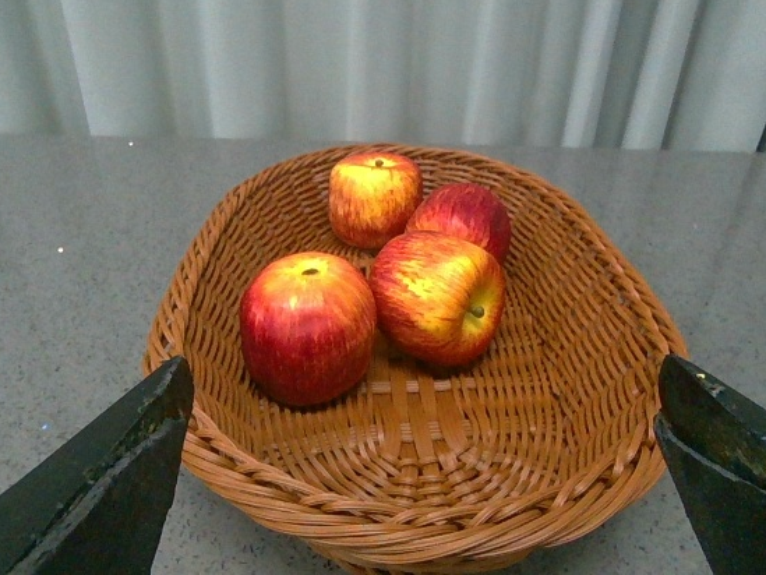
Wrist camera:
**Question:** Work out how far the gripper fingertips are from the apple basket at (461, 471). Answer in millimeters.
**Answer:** Approximately 168mm

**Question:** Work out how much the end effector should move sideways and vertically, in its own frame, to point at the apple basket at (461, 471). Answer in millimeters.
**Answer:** 33mm right and 140mm down

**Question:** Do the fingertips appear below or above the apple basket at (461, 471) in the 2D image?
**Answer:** Above

